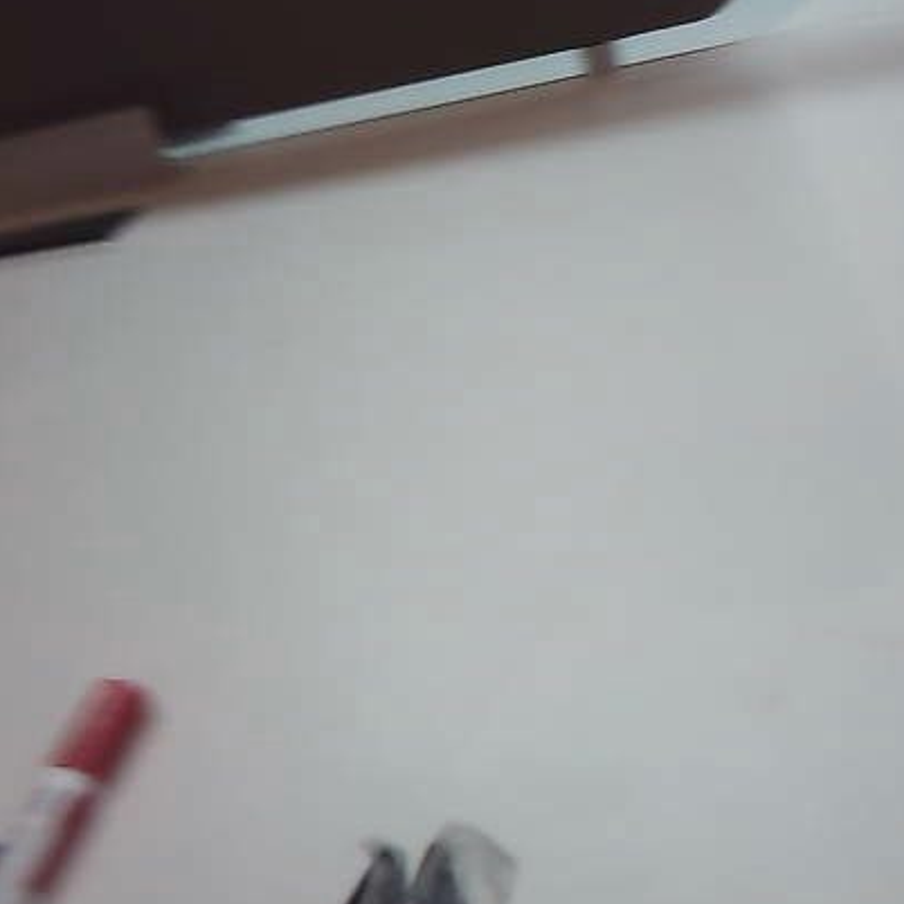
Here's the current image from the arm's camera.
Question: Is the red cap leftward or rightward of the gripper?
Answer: left

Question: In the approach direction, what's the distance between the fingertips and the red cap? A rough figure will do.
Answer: 157 millimetres

